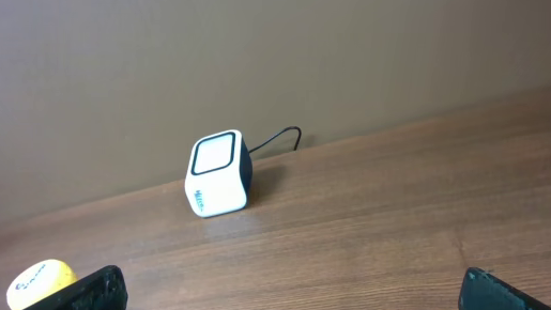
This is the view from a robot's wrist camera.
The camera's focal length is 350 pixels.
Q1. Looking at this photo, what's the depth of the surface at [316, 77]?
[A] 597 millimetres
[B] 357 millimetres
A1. [A] 597 millimetres

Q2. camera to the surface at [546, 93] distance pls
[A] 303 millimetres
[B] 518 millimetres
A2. [B] 518 millimetres

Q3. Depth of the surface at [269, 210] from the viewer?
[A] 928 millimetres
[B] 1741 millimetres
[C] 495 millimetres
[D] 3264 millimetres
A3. [C] 495 millimetres

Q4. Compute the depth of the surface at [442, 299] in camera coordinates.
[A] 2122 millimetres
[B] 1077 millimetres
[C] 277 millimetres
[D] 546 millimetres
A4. [C] 277 millimetres

